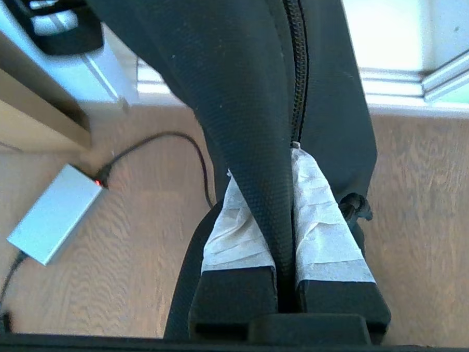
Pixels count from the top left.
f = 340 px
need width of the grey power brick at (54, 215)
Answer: approximately 0.107 metres
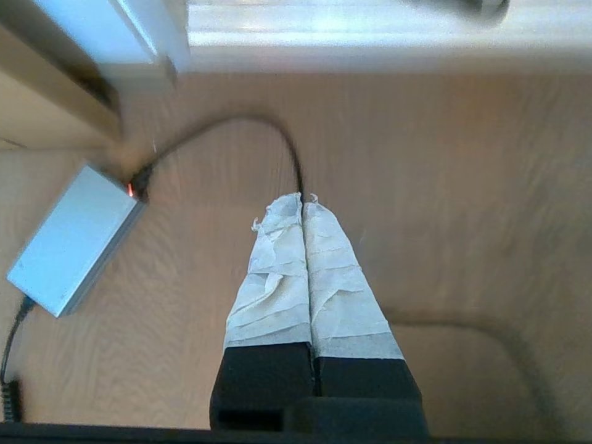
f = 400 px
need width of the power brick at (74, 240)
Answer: approximately 0.110 metres
